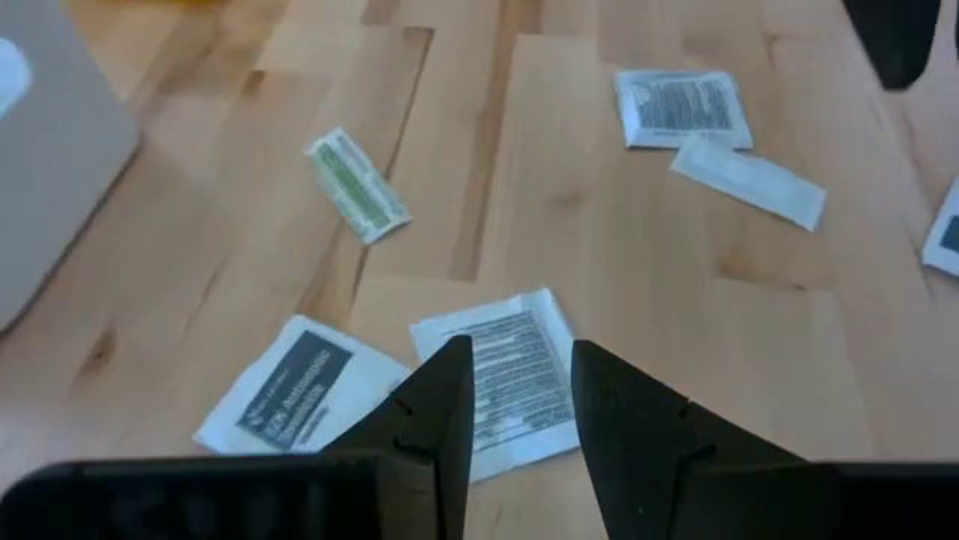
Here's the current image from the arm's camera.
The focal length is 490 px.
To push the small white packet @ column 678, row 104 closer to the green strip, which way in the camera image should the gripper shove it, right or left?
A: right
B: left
B
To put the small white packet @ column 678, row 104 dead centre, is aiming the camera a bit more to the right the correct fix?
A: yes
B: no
A
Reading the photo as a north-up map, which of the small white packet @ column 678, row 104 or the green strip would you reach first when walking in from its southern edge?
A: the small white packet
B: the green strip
B
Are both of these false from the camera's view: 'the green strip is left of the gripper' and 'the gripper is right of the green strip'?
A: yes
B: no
B
